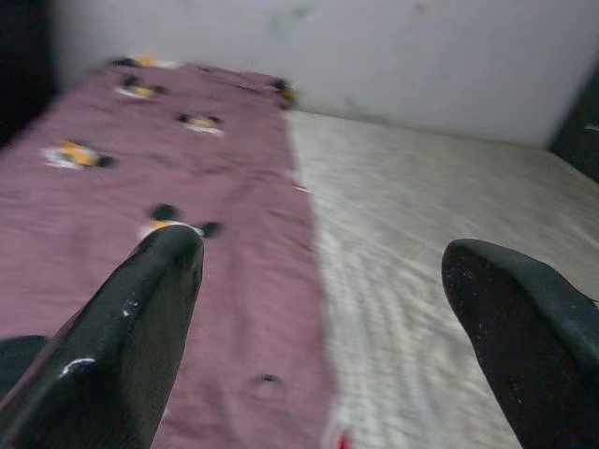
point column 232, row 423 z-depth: 38.8 cm
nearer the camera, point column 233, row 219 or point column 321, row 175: point column 233, row 219
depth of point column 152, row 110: 102.5 cm
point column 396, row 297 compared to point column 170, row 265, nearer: point column 170, row 265
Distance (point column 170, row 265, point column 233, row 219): 66.3 cm
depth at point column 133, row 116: 98.5 cm
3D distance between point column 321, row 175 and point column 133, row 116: 51.1 cm
